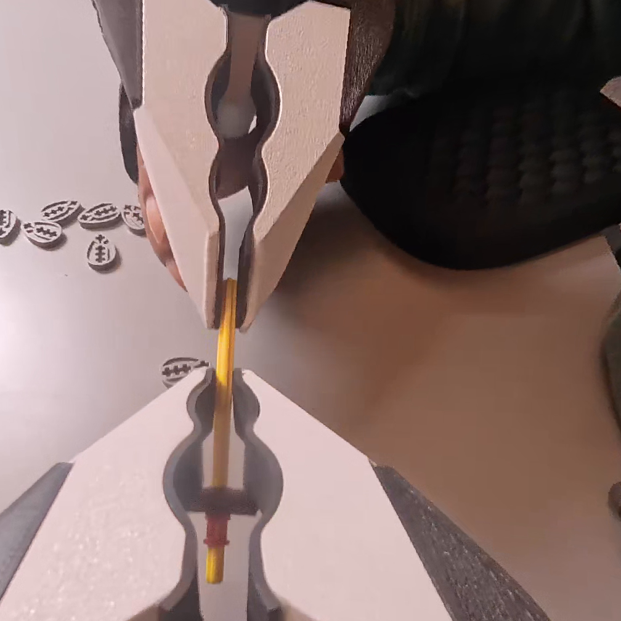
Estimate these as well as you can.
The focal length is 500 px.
- depth of the point at column 390, row 244: 29 cm
- the red bush at column 216, row 532 observed depth: 12 cm
- the point at column 401, row 499 depth estimate: 9 cm
- distance from camera to the thin yellow axle at column 224, row 423: 13 cm
- line length the red bush at column 216, row 532 to the thin yellow axle at column 224, row 423: 3 cm
- 3D dist the point at column 228, row 262 to the point at column 15, row 607: 22 cm
